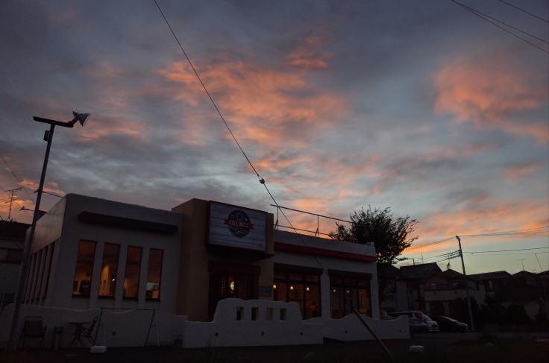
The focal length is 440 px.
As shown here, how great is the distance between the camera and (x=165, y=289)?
19219 mm

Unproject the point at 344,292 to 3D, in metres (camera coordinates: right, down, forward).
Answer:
(4.47, 7.05, 27.69)

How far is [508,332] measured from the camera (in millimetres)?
31938

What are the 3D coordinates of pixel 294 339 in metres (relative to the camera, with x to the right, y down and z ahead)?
(0.82, 6.54, 18.05)

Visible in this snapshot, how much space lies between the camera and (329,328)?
805 inches

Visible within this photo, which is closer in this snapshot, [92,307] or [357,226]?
[92,307]

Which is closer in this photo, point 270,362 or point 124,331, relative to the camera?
point 270,362

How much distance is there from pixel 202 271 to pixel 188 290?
1076mm

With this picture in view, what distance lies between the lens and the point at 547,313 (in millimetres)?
51406

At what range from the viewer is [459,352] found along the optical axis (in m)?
13.0

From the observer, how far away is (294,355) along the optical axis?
13.2 metres

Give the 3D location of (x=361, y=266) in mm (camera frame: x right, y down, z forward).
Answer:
(5788, 5663, 29078)

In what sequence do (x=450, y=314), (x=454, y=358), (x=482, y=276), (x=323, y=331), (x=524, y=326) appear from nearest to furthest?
(x=454, y=358), (x=323, y=331), (x=524, y=326), (x=450, y=314), (x=482, y=276)

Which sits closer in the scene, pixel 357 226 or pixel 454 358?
pixel 454 358

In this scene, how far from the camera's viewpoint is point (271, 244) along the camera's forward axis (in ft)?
73.8

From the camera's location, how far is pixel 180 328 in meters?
17.0

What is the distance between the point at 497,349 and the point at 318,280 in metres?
12.8

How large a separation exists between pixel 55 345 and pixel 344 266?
18.2 m

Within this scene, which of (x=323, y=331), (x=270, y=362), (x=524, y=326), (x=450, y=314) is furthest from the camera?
(x=450, y=314)

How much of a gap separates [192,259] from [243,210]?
145 inches

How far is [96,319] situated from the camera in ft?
47.6

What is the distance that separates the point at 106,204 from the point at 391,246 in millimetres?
32930

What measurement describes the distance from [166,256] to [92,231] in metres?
3.40
